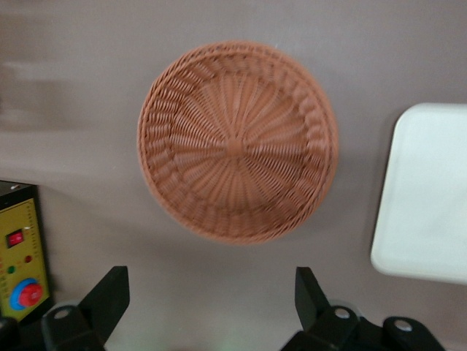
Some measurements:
Q: Is it the tray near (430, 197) or the basket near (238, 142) that's closer to the gripper fingers?
A: The basket.
